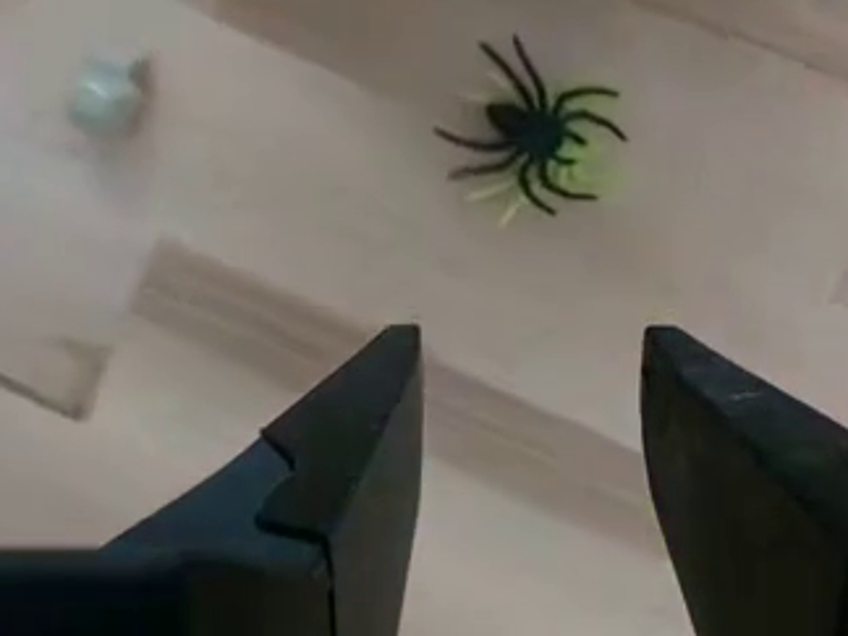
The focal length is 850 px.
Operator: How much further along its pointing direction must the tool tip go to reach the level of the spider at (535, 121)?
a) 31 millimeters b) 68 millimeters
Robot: b
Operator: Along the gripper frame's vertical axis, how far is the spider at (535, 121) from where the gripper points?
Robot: up 16 millimeters
